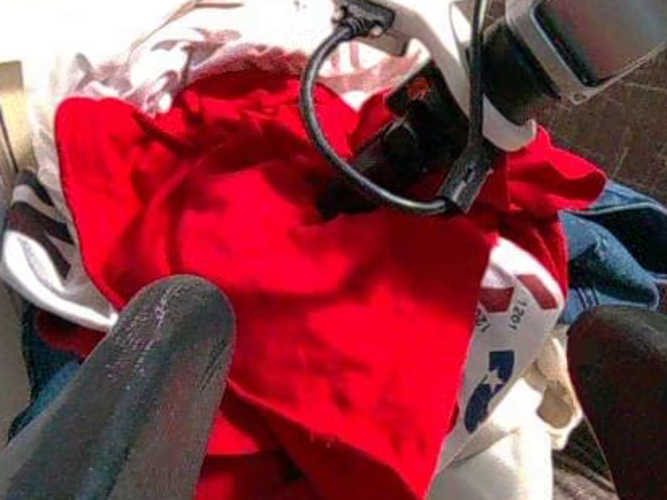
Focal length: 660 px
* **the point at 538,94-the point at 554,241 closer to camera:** The point at 538,94
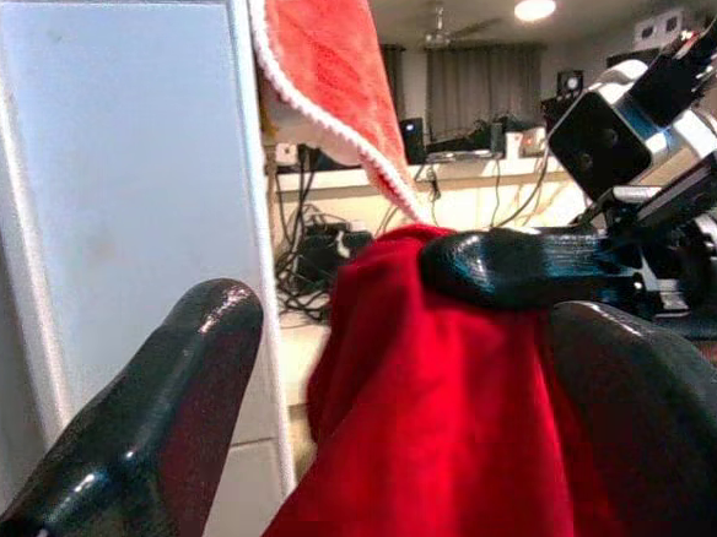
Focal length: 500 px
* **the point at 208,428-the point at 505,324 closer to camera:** The point at 208,428
